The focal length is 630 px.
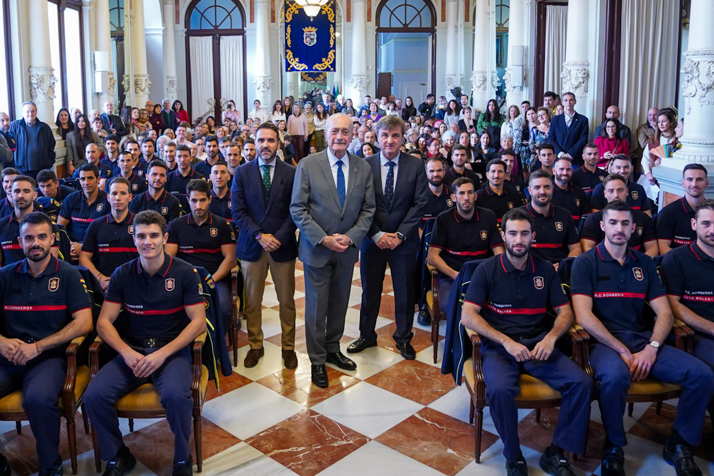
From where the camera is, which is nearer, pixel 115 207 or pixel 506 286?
pixel 506 286

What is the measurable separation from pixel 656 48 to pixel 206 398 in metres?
7.46

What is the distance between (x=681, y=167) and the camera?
6.04 meters

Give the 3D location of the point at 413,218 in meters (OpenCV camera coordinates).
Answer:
(0.36, -0.14, 4.17)

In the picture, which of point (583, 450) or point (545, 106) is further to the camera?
point (545, 106)

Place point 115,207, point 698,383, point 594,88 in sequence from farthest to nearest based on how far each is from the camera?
1. point 594,88
2. point 115,207
3. point 698,383

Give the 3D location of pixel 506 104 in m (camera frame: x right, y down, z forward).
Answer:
(2.97, -2.70, 12.62)

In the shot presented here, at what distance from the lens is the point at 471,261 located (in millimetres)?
3683

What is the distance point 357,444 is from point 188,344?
998 mm

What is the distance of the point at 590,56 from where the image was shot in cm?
867

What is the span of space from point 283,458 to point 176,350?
75cm

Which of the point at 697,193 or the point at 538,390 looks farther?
the point at 697,193

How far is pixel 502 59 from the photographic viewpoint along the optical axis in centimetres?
1592

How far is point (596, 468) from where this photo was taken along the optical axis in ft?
10.4

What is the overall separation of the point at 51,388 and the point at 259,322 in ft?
5.45

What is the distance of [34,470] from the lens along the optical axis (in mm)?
3088

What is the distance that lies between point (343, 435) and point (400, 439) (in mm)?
298

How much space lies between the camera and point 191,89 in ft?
56.7

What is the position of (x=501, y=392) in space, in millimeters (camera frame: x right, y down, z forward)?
(639, 676, 2952)

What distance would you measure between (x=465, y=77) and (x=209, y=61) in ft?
23.2

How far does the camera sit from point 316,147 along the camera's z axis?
40.9ft

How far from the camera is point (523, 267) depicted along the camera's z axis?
3288 millimetres

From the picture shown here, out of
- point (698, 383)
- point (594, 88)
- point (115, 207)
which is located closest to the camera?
point (698, 383)
